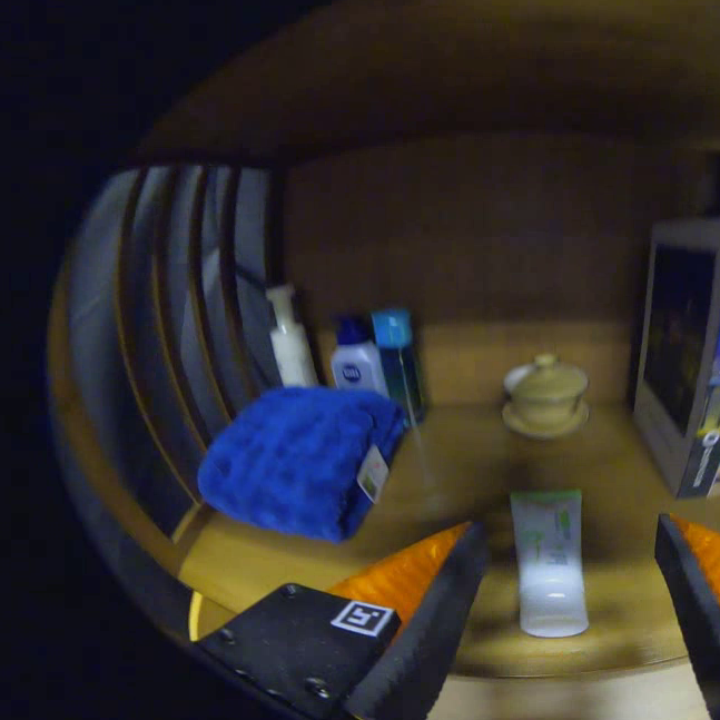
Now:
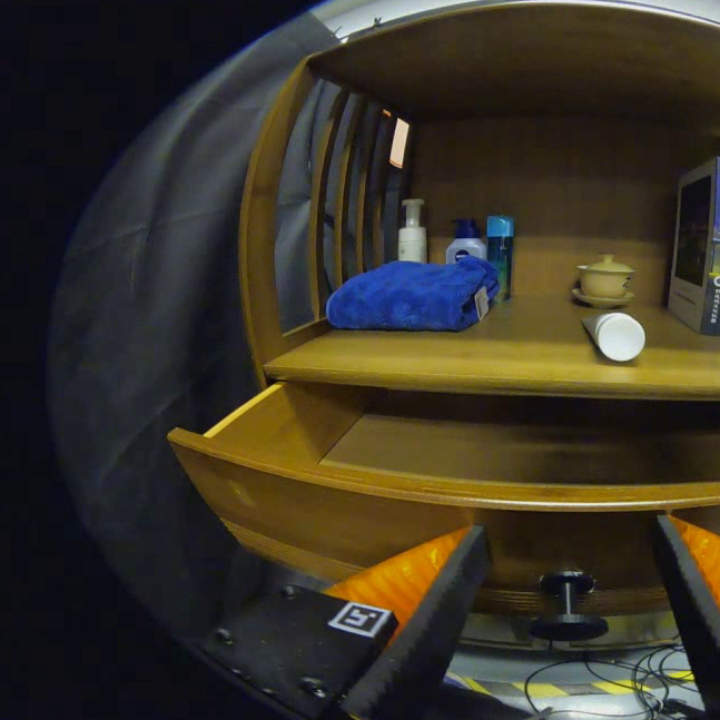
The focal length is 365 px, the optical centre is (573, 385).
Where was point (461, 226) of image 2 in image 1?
[344, 328]
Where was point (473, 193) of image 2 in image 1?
[360, 265]
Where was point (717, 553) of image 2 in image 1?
on the gripper
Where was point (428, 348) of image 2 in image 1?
hidden
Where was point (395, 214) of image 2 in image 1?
[260, 313]
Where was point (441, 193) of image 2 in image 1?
[318, 267]
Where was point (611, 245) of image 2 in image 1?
[553, 330]
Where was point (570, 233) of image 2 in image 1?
[495, 316]
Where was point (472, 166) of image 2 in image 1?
[354, 225]
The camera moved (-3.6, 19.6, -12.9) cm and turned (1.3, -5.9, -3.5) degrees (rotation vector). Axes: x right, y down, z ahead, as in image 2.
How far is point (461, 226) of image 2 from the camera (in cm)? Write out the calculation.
In image 1: (344, 328)
Lens distortion: too large to triangulate
Depth by eye ≈ 48.2 cm
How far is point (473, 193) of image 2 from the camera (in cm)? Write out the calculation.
In image 1: (360, 265)
Lens distortion: too large to triangulate
Depth by eye ≈ 50.1 cm
